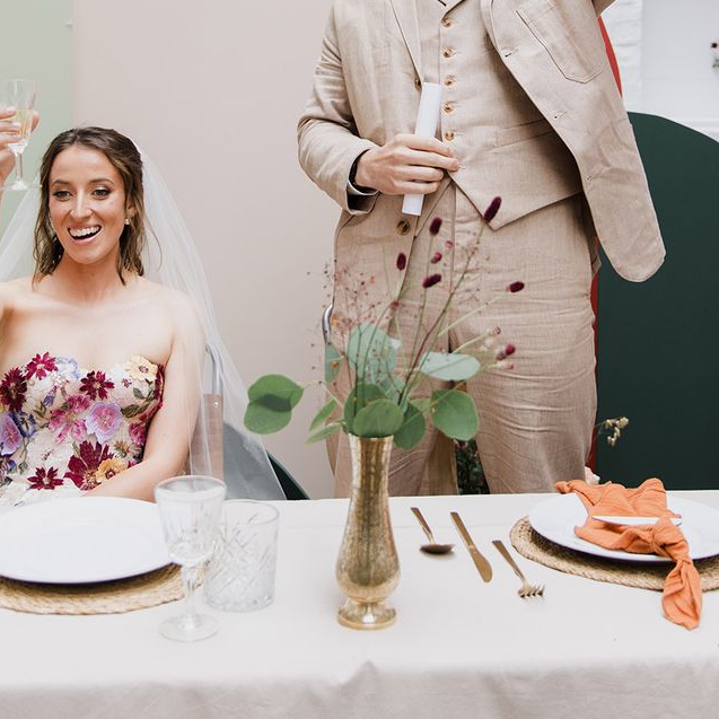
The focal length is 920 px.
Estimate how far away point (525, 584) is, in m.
1.03
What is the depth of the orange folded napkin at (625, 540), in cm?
110.6
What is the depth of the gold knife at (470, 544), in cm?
115.0
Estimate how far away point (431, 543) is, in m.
1.16
